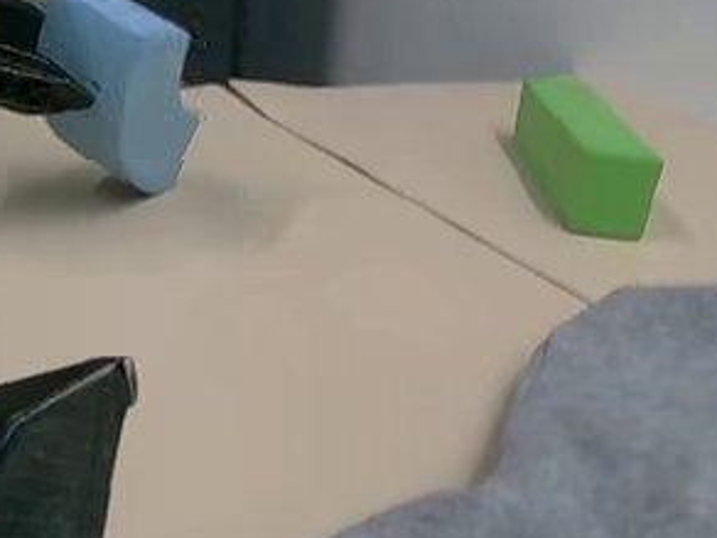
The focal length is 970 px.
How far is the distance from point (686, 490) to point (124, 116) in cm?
28.1

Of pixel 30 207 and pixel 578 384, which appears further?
pixel 30 207

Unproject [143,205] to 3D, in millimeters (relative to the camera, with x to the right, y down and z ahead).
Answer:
(-101, -30, 465)

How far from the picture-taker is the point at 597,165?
490 millimetres

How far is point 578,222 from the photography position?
19.78 inches

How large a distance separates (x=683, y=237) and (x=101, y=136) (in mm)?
319

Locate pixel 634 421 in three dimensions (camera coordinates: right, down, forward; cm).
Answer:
(8.2, 4.5, 28.5)

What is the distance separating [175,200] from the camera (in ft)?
1.55

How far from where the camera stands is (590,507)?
252 mm

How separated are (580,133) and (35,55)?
271 millimetres

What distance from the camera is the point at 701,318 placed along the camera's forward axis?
13.42 inches

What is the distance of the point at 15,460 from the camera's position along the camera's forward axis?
7.3 cm

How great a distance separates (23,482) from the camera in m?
0.07

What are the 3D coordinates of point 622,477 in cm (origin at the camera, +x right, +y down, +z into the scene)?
(7.2, 5.7, 26.0)

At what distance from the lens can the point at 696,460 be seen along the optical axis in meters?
0.27

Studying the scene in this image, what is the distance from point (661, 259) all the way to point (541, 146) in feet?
0.35

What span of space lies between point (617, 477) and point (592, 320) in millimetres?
95

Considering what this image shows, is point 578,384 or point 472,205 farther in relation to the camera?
point 472,205

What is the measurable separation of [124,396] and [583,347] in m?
0.25

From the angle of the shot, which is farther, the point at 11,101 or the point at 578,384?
the point at 11,101

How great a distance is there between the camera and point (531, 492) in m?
0.25
